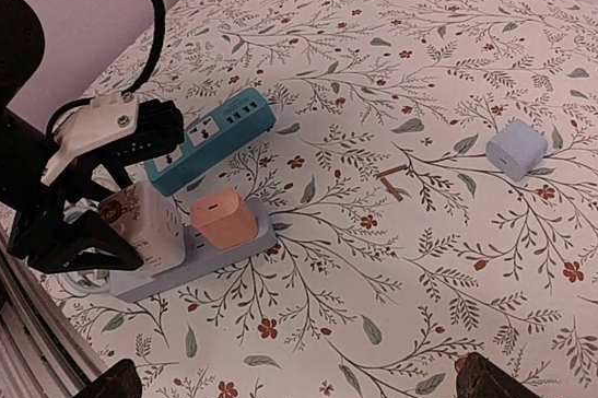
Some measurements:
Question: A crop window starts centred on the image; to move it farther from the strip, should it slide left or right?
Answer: right

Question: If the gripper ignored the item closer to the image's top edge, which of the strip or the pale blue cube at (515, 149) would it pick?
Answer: the strip

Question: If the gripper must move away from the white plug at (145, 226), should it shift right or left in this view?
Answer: right

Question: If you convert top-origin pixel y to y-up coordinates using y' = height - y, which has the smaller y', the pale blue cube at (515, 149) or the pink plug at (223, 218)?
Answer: the pink plug

